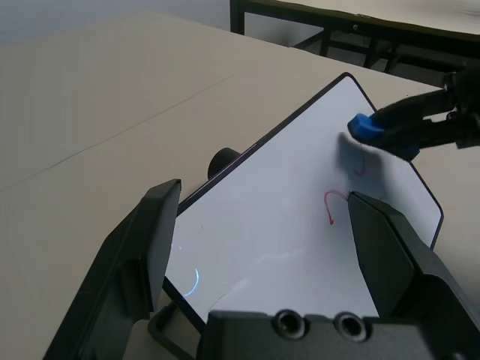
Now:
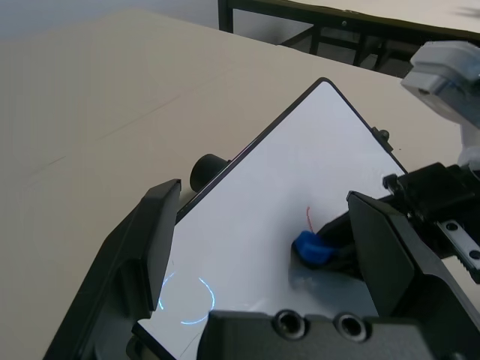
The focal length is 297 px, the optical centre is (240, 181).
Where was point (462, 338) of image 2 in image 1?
on the gripper
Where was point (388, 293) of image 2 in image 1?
on the gripper
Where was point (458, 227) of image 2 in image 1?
moved
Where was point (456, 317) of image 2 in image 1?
on the gripper
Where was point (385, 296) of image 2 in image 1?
on the gripper
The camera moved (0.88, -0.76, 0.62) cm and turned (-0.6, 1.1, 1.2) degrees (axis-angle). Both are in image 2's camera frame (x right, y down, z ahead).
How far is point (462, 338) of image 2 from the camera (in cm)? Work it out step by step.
Same point in image 1: it moves with the camera, so can't triangulate
Depth by eye ~ 6.9 cm
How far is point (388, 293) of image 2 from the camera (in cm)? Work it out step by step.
Same point in image 1: it moves with the camera, so can't triangulate
Depth by eye ~ 8.9 cm
